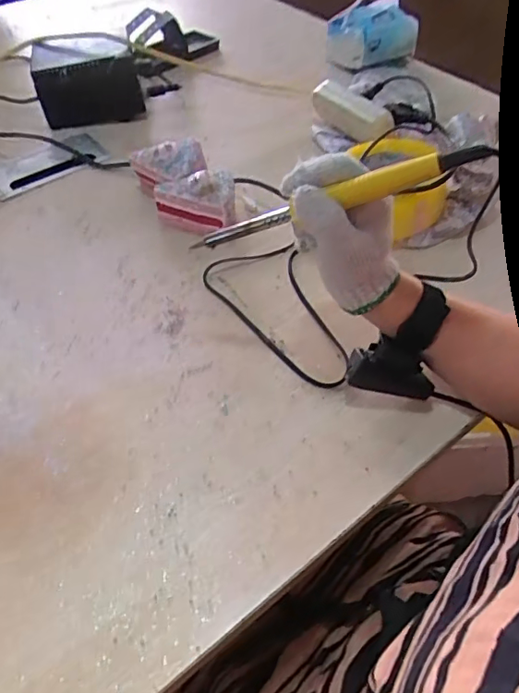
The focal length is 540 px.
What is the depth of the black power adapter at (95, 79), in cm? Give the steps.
Opposite edges: (32, 82), (140, 83)
Actual span across the view ~ 15.5 cm
Span in the image = sqrt((140 - 32)**2 + (83 - 82)**2) = 108 px
Depth = focal length * actual span / span in the image = 540 * 15.5 / 108 = 77.5 cm
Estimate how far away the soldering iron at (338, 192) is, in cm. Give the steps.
Opposite edges: (195, 244), (497, 149)
Actual span across the view ~ 23.4 cm
Span in the image = sqrt((497 - 195)**2 + (244 - 149)**2) = 317 px
Depth = focal length * actual span / span in the image = 540 * 23.4 / 317 = 39.9 cm
